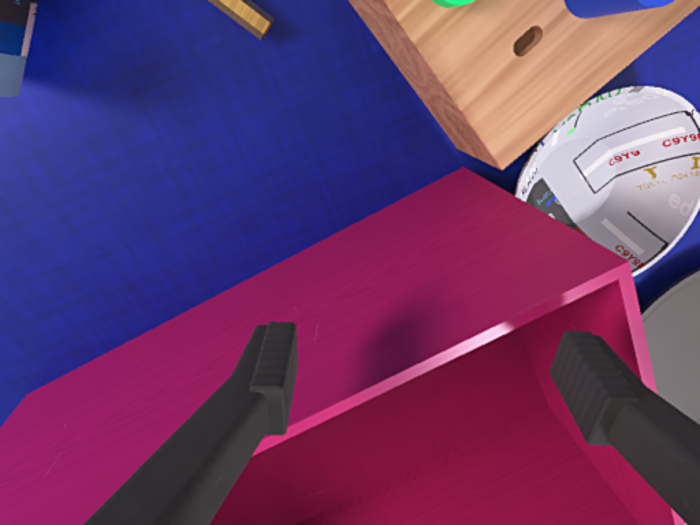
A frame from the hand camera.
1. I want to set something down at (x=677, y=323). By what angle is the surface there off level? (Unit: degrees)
Approx. 0°.
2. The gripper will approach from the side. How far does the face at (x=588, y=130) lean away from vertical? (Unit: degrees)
Approx. 46°.
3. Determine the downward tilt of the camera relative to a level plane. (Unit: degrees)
Approx. 64°.
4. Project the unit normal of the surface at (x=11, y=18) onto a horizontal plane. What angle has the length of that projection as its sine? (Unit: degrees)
Approx. 75°.
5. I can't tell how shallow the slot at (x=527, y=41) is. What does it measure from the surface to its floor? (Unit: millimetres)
Approx. 5 millimeters.
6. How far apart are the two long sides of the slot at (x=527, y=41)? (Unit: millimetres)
Approx. 6 millimeters.
